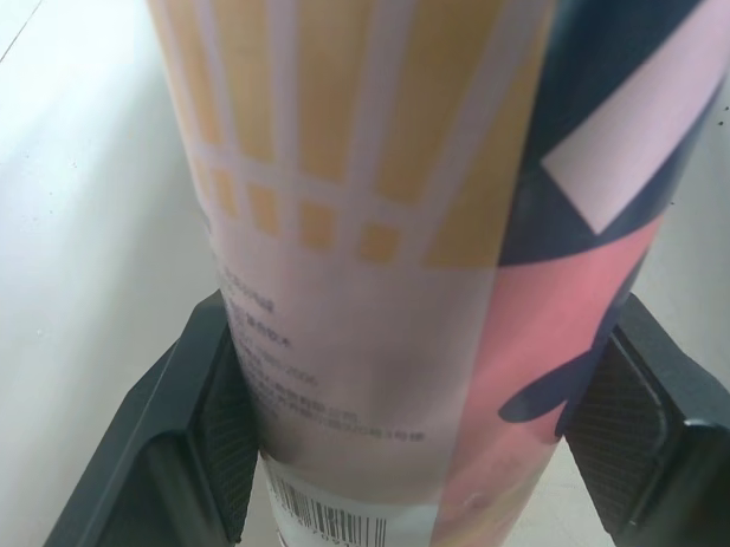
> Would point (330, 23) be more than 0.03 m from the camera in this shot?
Yes.
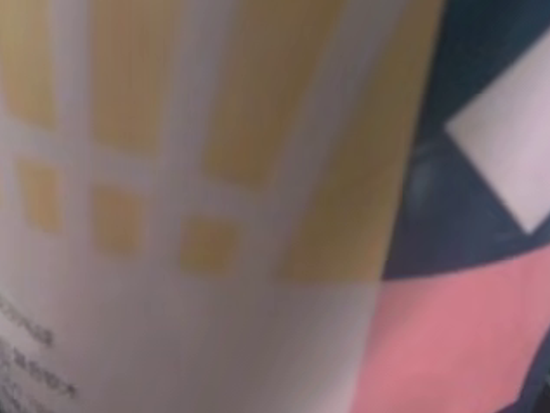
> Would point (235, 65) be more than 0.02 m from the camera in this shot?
Yes.
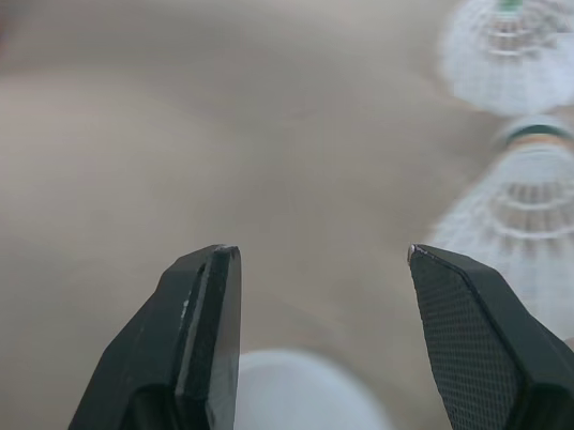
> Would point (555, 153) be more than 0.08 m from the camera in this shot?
Yes.
